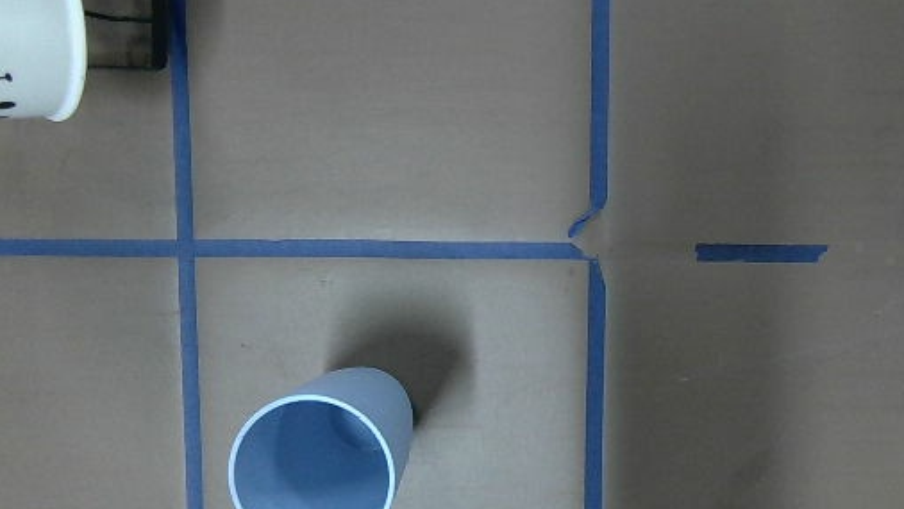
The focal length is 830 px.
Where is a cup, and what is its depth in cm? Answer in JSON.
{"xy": [317, 461], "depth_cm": 46.2}
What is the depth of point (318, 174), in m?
0.476
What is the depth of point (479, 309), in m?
0.480
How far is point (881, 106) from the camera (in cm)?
46.0
